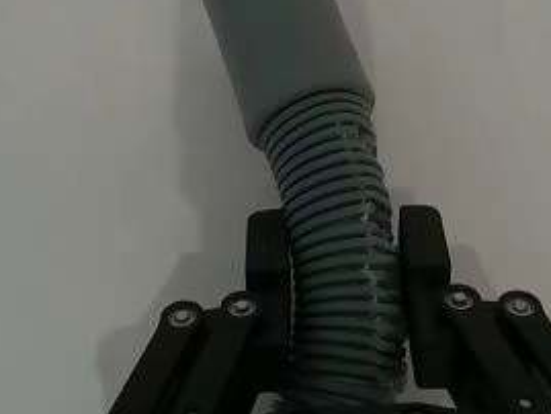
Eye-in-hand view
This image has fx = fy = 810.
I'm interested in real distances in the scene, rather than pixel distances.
point column 52, row 269 distance from point column 263, row 103: 2.5 inches
point column 52, row 269 camera distance: 7.3 inches
point column 347, row 101 depth: 6.6 inches
point column 384, row 78 camera distance: 7.7 inches
point column 93, row 384 observed depth: 6.9 inches
